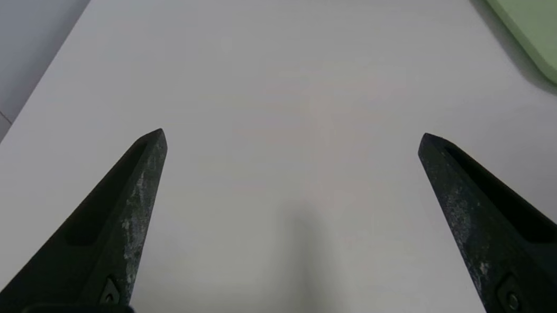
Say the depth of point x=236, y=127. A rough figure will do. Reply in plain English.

The photo places point x=236, y=127 at a depth of 25 cm.

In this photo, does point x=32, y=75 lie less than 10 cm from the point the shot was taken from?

No

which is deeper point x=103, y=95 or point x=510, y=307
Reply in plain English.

Comparing point x=103, y=95 with point x=510, y=307, the object at greater depth is point x=103, y=95.

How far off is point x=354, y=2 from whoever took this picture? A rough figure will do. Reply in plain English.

In camera coordinates, point x=354, y=2 has a depth of 35 cm.

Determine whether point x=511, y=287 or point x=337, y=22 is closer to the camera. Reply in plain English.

Point x=511, y=287 and point x=337, y=22 differ in depth, and the closer of them is point x=511, y=287.

